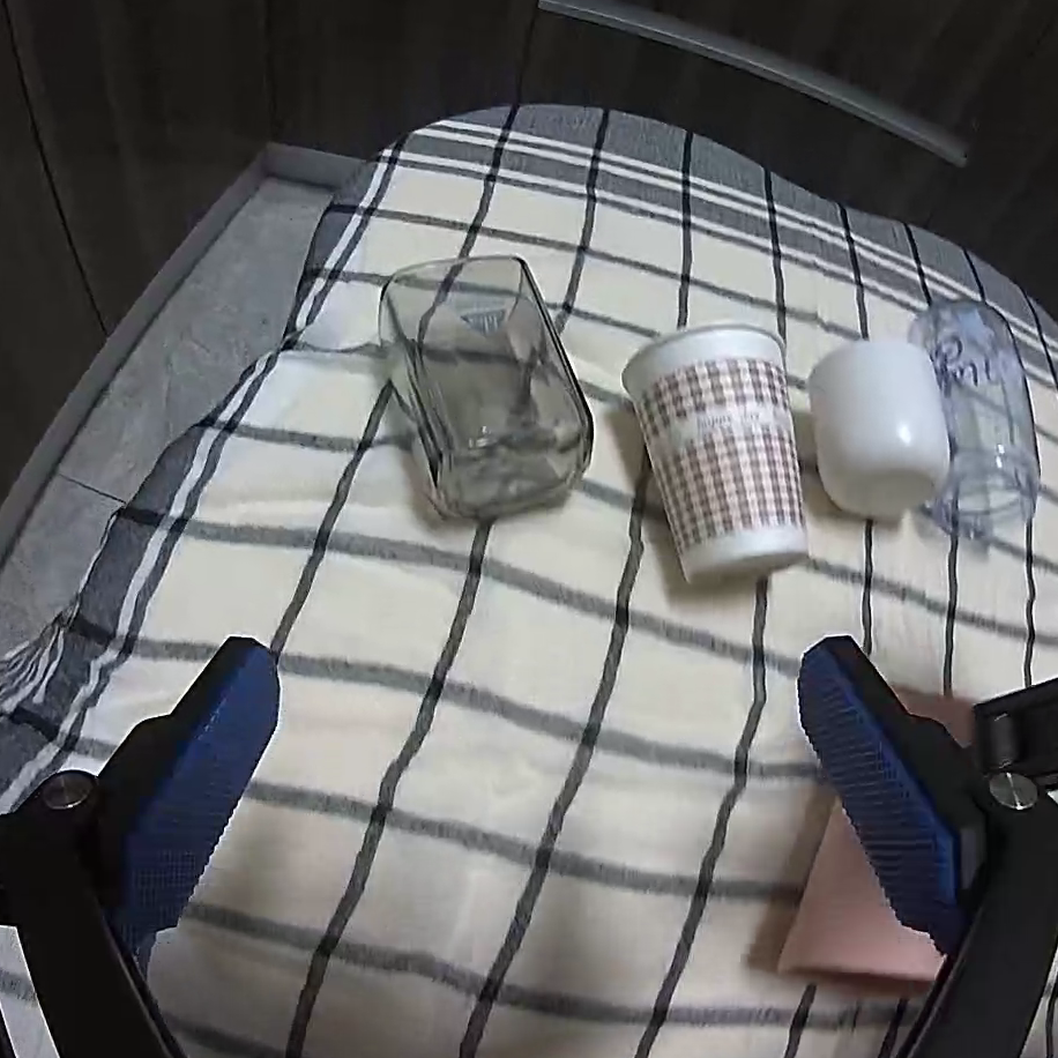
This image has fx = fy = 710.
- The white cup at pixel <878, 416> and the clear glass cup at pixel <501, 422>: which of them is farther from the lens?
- The white cup.
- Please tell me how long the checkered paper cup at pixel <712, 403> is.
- 9.6 cm.
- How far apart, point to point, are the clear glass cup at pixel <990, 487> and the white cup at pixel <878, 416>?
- 11.7 cm.
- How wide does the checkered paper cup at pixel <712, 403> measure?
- 5.8 cm.
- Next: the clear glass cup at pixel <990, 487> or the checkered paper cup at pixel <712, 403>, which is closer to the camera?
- The checkered paper cup.
